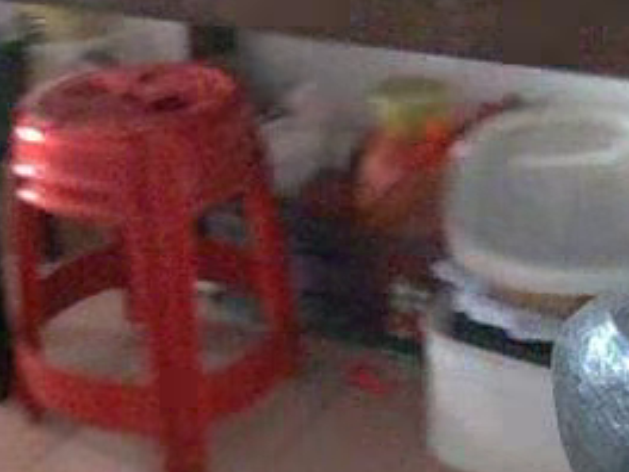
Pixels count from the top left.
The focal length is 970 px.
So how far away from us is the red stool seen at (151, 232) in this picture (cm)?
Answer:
Roughly 107.2 centimeters.
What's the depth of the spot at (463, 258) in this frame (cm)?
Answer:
Roughly 115.9 centimeters.
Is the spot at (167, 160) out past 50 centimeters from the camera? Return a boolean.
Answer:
True
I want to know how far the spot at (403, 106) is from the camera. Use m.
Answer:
Roughly 1.383 meters.
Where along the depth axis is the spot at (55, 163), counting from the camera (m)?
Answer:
Roughly 1.080 meters.
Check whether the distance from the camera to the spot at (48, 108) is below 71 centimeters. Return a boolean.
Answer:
False
